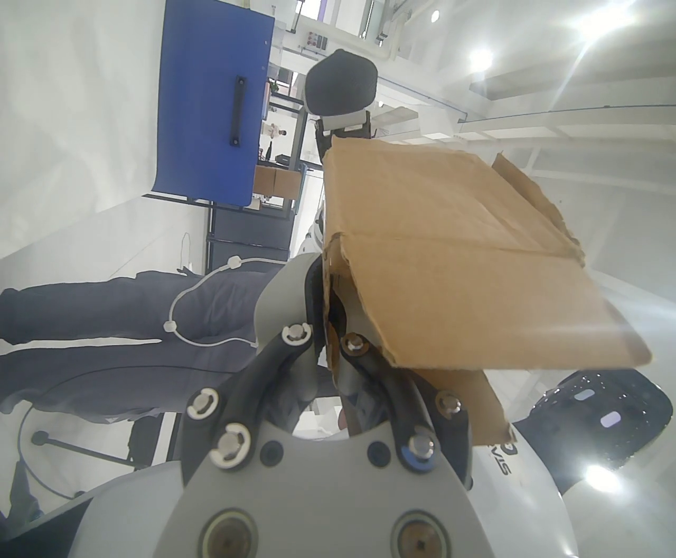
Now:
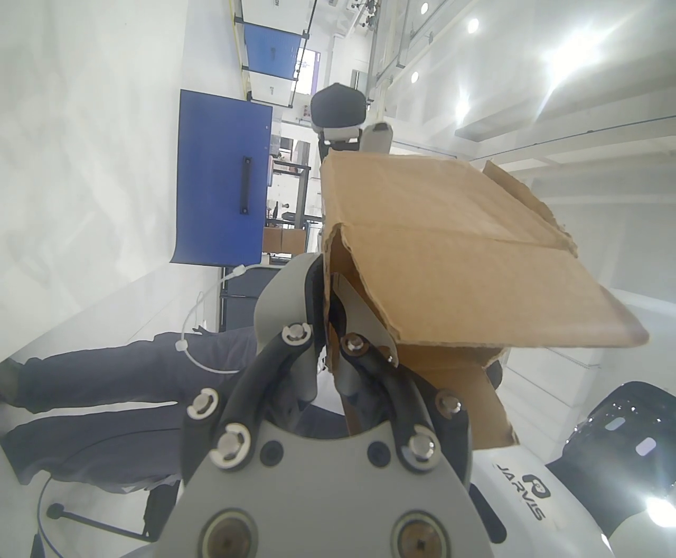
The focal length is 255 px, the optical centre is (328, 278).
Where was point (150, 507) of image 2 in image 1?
[134, 436]
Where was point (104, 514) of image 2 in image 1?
[89, 441]
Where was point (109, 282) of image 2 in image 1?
[79, 208]
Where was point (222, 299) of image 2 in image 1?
[208, 242]
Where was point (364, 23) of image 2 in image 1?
out of view
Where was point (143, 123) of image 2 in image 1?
[122, 21]
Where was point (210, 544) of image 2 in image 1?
on the gripper
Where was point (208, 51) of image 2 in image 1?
out of view
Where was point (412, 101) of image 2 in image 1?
[429, 43]
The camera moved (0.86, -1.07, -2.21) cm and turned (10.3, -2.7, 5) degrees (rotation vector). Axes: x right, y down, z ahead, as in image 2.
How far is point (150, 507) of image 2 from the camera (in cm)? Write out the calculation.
Match in image 1: (134, 436)
Lens distortion: too large to triangulate
Depth ≈ 106.5 cm
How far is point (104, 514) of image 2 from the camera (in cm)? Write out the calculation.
Match in image 1: (89, 441)
Lens distortion: too large to triangulate
Depth ≈ 115.7 cm
